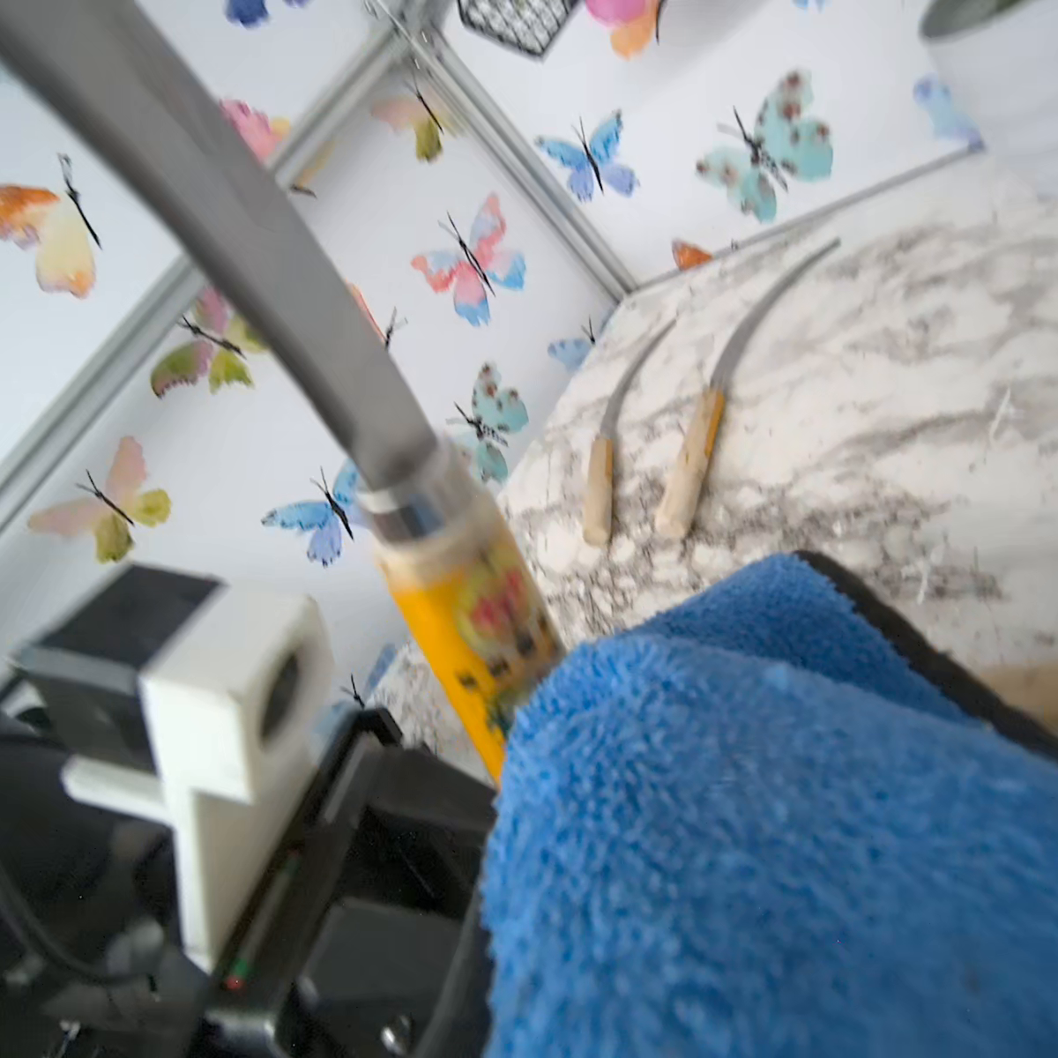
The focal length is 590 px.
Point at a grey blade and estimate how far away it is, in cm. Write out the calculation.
Position in the image: (790, 277)
Opposite edges: (709, 384), (815, 251)
Size in the image = sqrt((815 - 709)**2 + (384 - 251)**2) = 170 px
Real size ~ 14.3 cm
Depth = focal length * real size / size in the image = 590 * 14.3 / 170 = 49.6 cm
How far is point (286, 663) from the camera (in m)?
0.11
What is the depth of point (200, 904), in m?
0.13
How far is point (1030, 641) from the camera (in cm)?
23.2
